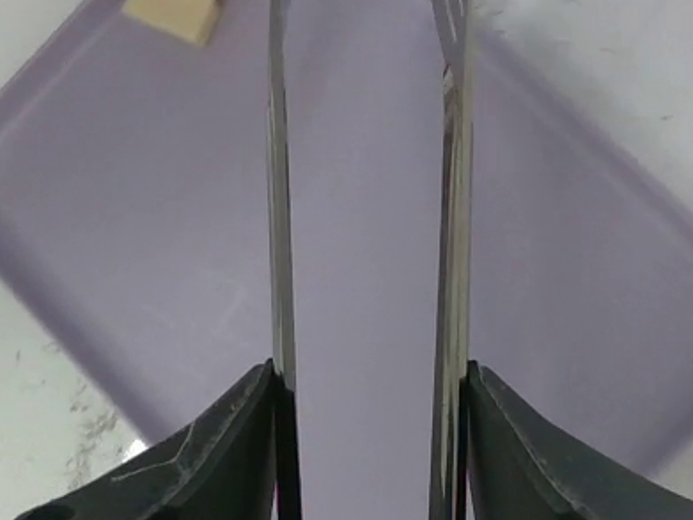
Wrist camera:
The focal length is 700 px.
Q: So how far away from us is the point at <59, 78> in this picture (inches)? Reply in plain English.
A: From the lens, the point at <59, 78> is about 13 inches away.
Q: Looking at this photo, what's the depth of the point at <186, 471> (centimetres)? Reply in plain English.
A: In camera coordinates, the point at <186, 471> has a depth of 9 centimetres.
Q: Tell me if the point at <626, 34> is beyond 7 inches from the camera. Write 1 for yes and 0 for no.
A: 1
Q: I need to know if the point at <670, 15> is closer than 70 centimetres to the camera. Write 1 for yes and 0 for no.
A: 1
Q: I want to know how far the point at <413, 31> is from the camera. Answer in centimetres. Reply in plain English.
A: Seen from the camera, the point at <413, 31> lies at a depth of 29 centimetres.
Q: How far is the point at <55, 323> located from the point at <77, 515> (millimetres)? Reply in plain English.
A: In the real scene, the point at <55, 323> and the point at <77, 515> are separated by 253 millimetres, point to point.
